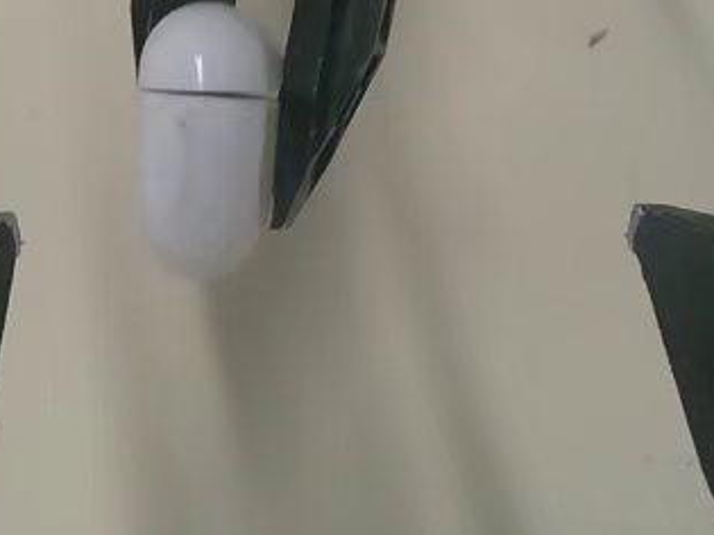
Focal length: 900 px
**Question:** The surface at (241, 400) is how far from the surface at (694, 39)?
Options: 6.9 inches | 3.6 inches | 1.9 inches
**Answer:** 6.9 inches

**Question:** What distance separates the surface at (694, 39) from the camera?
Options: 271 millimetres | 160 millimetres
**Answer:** 271 millimetres

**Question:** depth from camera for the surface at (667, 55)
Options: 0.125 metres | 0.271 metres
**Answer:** 0.271 metres

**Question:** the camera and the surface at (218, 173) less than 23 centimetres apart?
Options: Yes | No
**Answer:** Yes

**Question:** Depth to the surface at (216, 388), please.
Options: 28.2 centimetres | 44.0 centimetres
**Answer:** 28.2 centimetres

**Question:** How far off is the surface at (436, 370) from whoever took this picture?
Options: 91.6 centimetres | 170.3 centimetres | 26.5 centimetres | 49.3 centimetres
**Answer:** 26.5 centimetres

